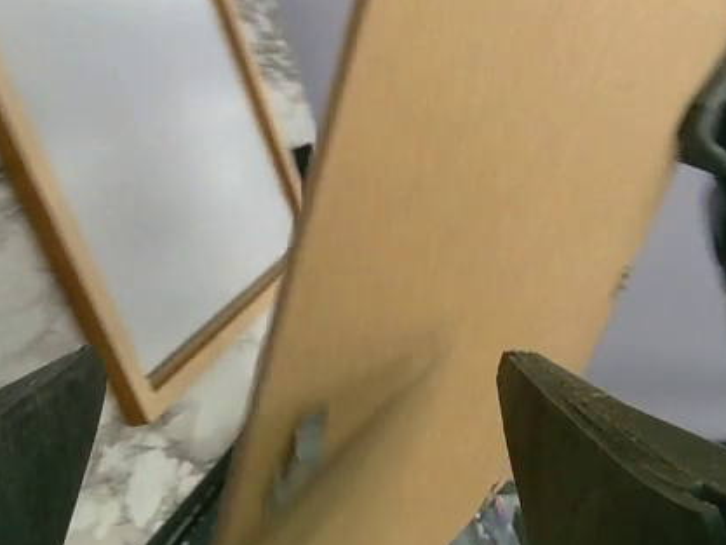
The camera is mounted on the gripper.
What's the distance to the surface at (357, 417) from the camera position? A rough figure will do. 0.13m.
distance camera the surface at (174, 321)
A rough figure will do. 0.52m.
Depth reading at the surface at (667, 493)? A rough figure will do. 0.08m.
